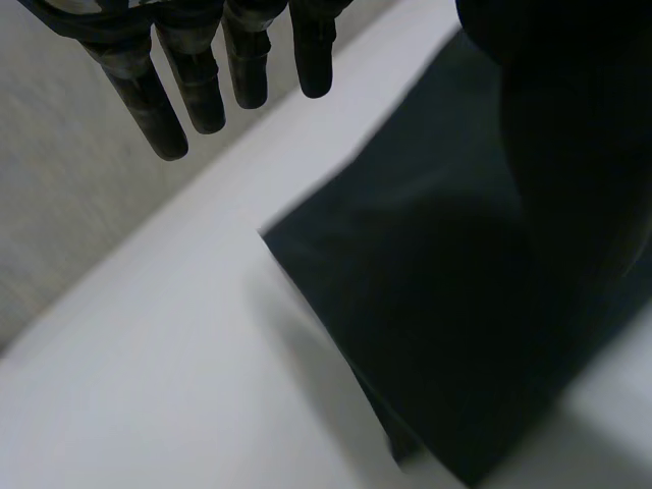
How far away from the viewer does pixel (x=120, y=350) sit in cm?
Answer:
From the lens, pixel (x=120, y=350) is about 36.0 cm away.
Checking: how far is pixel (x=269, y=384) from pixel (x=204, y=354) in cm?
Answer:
The distance separating pixel (x=269, y=384) and pixel (x=204, y=354) is roughly 7.9 cm.
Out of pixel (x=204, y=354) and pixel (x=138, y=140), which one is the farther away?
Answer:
From the camera's viewpoint, the farther of pixel (x=204, y=354) and pixel (x=138, y=140) is pixel (x=138, y=140).
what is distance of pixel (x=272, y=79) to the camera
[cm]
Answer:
The distance between the camera and pixel (x=272, y=79) comes out to 68.1 cm.
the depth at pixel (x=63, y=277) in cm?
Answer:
Pixel (x=63, y=277) lies at roughly 62.0 cm from the camera.
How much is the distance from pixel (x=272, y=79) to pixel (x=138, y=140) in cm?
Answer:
Straight-line distance, pixel (x=272, y=79) to pixel (x=138, y=140): 24.2 cm.
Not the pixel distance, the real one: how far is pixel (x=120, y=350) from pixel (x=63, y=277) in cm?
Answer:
The vector from pixel (x=120, y=350) to pixel (x=63, y=277) has a length of 34.8 cm.
